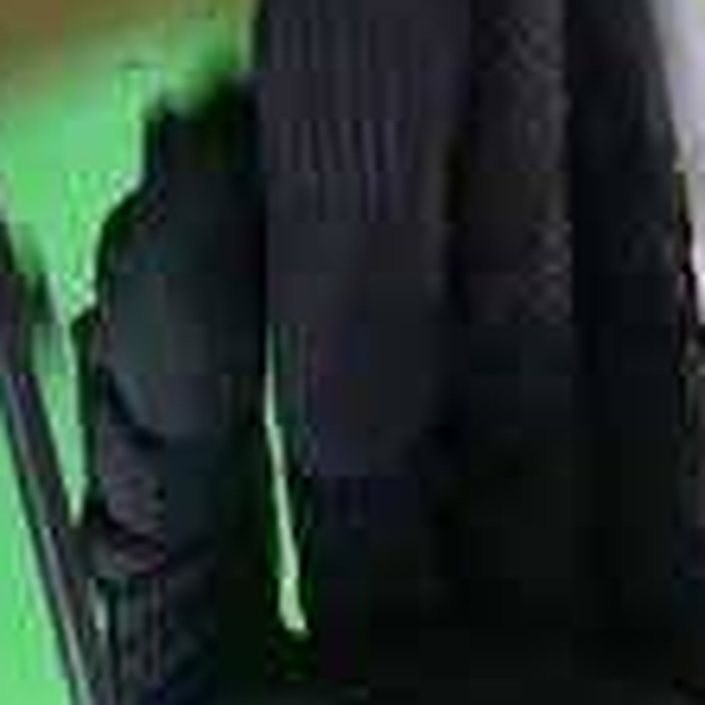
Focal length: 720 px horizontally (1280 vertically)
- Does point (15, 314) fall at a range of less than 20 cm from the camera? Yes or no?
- no
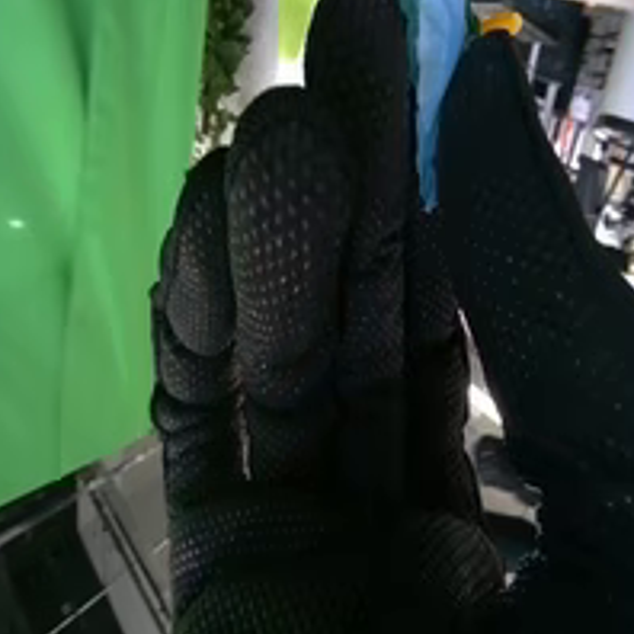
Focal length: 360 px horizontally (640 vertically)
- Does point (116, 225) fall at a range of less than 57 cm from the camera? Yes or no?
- no
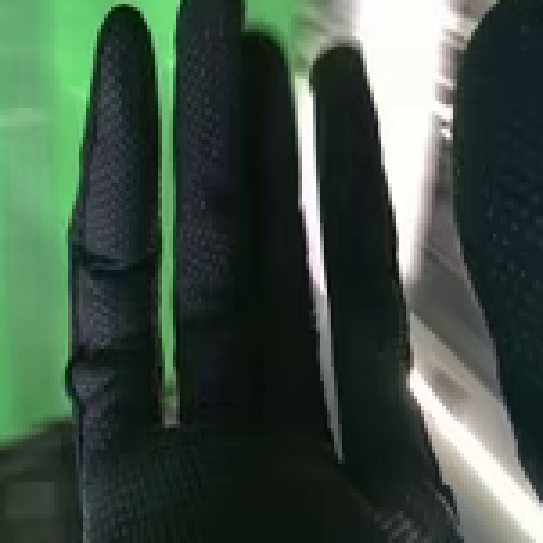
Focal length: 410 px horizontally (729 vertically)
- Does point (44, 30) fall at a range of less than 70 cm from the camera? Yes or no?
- no
